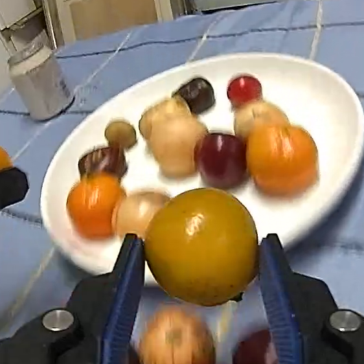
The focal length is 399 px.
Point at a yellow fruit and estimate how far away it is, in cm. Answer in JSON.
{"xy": [201, 246], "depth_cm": 11.9}
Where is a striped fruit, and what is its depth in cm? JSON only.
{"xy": [177, 343], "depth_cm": 18.0}
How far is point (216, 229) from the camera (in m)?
0.12
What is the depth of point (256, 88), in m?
0.35
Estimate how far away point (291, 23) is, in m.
0.50
